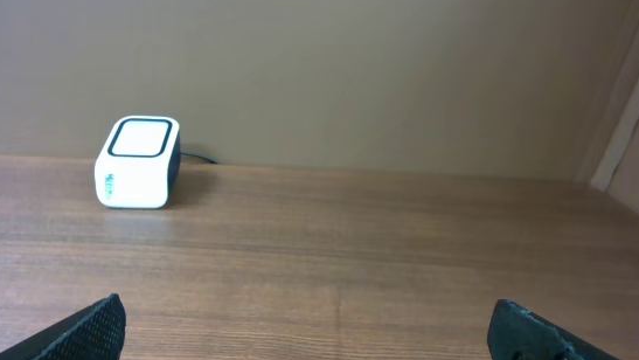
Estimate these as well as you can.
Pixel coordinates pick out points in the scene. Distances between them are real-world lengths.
the spot at pixel (140, 358)–the spot at pixel (421, 235) distance: 0.334 m
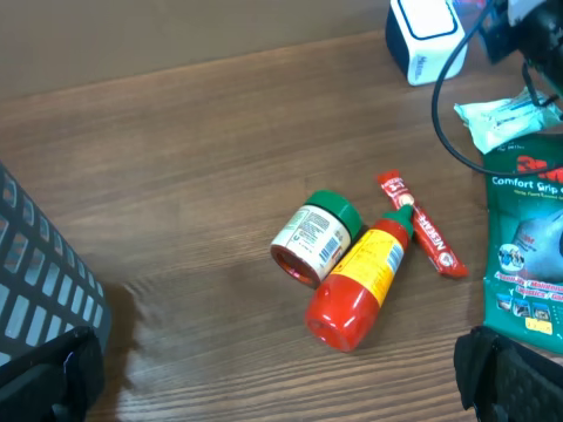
the spot at pixel (67, 340)–the spot at pixel (133, 254) distance: 0.391 m
